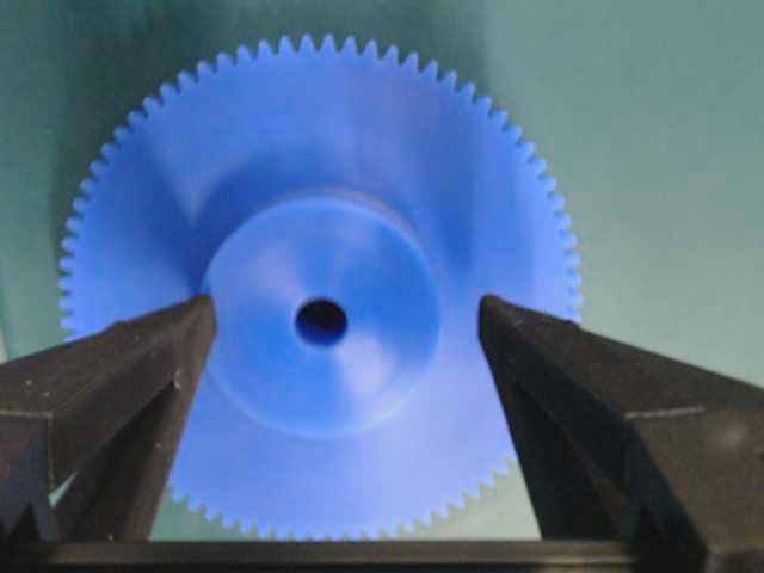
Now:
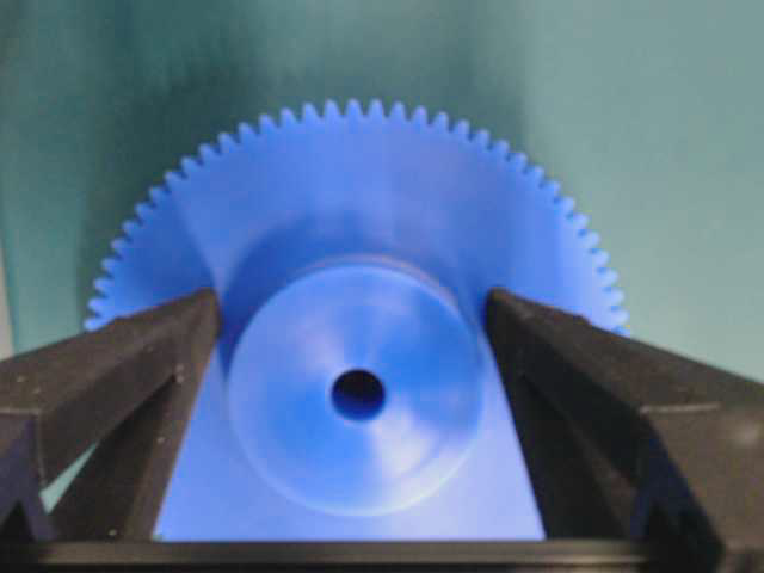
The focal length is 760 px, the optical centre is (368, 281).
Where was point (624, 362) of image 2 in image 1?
on the gripper
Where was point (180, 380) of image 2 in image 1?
moved
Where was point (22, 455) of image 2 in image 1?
on the gripper
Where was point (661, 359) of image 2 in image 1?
on the gripper
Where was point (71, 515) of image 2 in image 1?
on the gripper
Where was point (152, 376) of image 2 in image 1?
on the gripper
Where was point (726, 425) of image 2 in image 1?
on the gripper
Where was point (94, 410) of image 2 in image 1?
on the gripper
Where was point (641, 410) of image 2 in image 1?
on the gripper
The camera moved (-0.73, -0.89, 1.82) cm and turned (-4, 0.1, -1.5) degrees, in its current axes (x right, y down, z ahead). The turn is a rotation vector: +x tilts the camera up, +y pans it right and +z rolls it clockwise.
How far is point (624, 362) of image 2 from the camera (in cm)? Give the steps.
Match in image 1: it moves with the camera, so can't triangulate
Estimated depth ≈ 11.5 cm
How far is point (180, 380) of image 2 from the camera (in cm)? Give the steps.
Match in image 1: it moved, so can't triangulate
Estimated depth ≈ 14.8 cm
